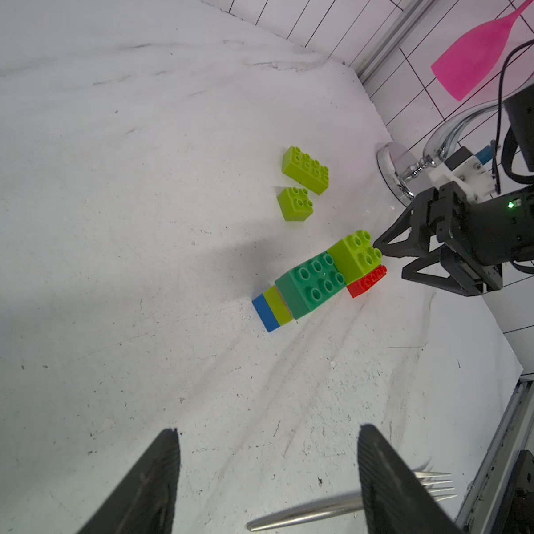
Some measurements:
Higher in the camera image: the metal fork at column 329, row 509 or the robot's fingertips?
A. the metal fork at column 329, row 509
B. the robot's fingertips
B

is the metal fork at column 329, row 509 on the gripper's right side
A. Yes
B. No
A

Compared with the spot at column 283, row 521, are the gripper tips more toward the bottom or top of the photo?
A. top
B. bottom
A

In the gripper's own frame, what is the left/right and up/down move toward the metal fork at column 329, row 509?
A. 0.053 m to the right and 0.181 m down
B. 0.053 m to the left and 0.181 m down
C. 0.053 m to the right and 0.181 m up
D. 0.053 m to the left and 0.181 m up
A

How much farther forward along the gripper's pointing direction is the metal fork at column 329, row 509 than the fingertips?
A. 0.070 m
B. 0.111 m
A

